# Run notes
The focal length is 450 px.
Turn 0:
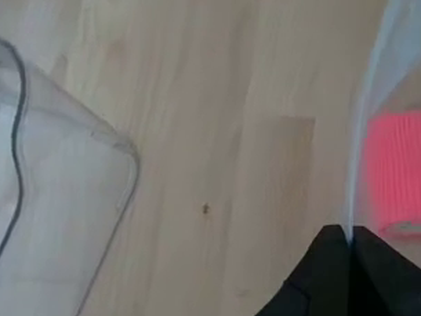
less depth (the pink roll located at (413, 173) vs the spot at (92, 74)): the pink roll located at (413, 173)
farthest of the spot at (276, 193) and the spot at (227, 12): the spot at (227, 12)
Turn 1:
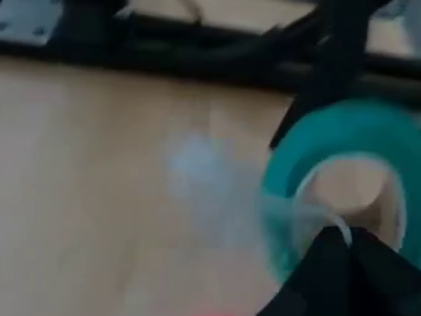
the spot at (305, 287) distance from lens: 7 centimeters
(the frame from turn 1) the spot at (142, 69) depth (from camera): 44 centimeters
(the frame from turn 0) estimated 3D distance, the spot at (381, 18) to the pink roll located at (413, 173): 10 centimeters
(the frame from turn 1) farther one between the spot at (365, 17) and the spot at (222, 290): the spot at (222, 290)
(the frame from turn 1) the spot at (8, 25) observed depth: 43 centimeters
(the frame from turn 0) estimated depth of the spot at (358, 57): 26 centimeters
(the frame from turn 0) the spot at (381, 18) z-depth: 26 centimeters
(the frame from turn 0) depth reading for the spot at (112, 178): 30 centimeters
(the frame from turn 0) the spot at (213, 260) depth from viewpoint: 26 centimeters
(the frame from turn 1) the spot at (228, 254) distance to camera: 32 centimeters
